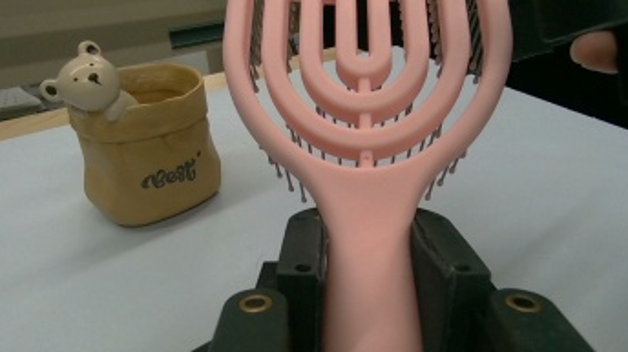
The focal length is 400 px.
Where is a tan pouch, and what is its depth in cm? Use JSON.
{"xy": [152, 163], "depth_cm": 22.6}
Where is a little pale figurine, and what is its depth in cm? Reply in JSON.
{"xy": [84, 86], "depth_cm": 18.7}
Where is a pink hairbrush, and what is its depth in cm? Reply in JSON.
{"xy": [362, 128], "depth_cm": 8.7}
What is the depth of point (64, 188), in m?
0.281
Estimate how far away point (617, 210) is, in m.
0.274
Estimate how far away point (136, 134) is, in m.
0.214
